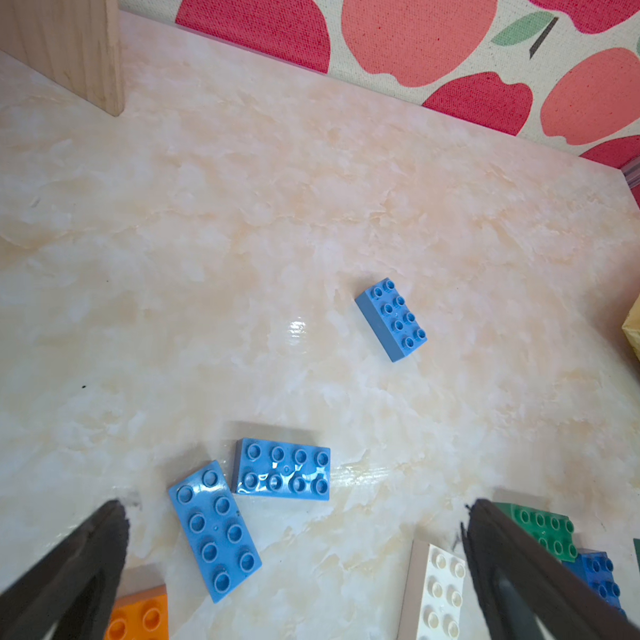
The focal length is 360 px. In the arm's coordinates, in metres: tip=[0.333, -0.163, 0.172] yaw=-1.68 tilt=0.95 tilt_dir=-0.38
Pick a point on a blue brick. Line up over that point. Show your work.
Blue brick: at (219, 538)
Going straight down, the gripper lands at: (217, 500)
Gap right in the image ~ 0.003 m
Gap up in the image ~ -0.019 m
Image right, in the arm's axes = (cos(yaw), sin(yaw)) = (cos(-1.68), sin(-1.68)) = (-0.109, -0.994)
Image up, in the arm's axes = (-sin(yaw), cos(yaw)) = (0.994, -0.109)
Move = gap right * image right + gap up * image up = 0.003 * (-0.109, -0.994) + (-0.019) * (0.994, -0.109) = (-0.019, -0.001) m
Goal = tip + move = (0.333, -0.163) + (-0.019, -0.001) = (0.314, -0.164) m
Length of the move = sqrt((-0.019)**2 + (-0.001)**2) = 0.019 m
Lined up to begin with (within 0.02 m)? 0.019 < 0.02, so yes
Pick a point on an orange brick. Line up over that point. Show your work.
Orange brick: at (141, 609)
Going straight down, the gripper lands at: (217, 500)
Gap right in the image ~ -0.035 m
Gap up in the image ~ -0.048 m
Image right, in the arm's axes = (cos(yaw), sin(yaw)) = (cos(-1.68), sin(-1.68)) = (-0.109, -0.994)
Image up, in the arm's axes = (-sin(yaw), cos(yaw)) = (0.994, -0.109)
Move = gap right * image right + gap up * image up = -0.035 * (-0.109, -0.994) + (-0.048) * (0.994, -0.109) = (-0.044, 0.040) m
Goal = tip + move = (0.333, -0.163) + (-0.044, 0.040) = (0.289, -0.123) m
Length of the move = sqrt((-0.044)**2 + 0.040**2) = 0.059 m
Lined up to begin with (within 0.02 m)? 0.059 >= 0.02, so no
